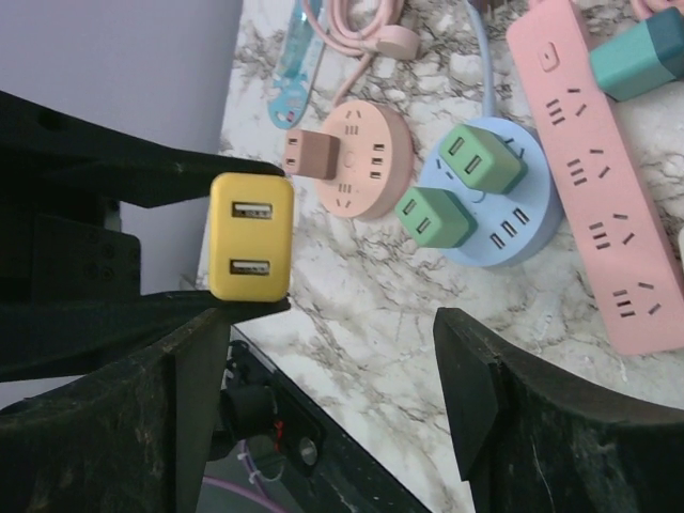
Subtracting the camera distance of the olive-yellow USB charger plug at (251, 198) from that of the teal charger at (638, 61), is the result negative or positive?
positive
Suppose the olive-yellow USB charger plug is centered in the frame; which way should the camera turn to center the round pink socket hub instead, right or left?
right
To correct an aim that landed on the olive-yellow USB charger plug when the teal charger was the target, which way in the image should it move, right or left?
right
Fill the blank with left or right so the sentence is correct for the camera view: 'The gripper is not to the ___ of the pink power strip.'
right
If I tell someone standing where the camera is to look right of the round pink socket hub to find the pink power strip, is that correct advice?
yes
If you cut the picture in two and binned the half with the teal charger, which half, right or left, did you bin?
right
